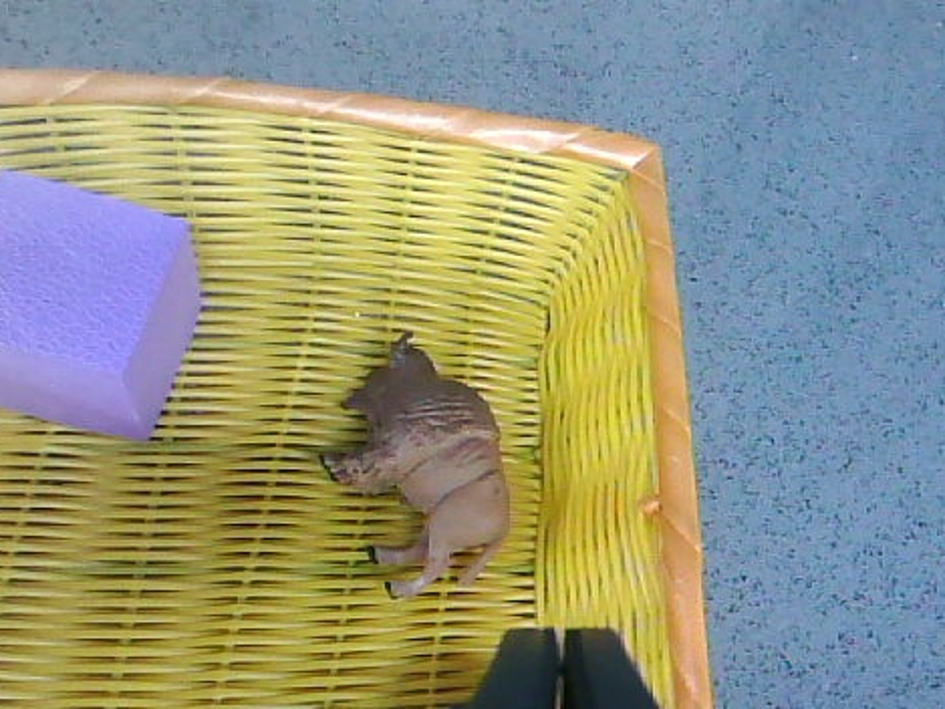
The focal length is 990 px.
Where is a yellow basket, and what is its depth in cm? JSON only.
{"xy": [178, 679], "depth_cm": 32.8}
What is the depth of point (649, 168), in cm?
38.4
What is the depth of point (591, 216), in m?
0.393
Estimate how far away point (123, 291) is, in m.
0.317
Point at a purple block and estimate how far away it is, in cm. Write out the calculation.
Position in the image: (63, 311)
Edge pixels: (30, 412), (95, 194)
Span in the image = sqrt((95 - 30)**2 + (412 - 194)**2) = 227 px
Actual span ~ 7.7 cm
Distance = focal length * actual span / span in the image = 990 * 7.7 / 227 = 33.6 cm
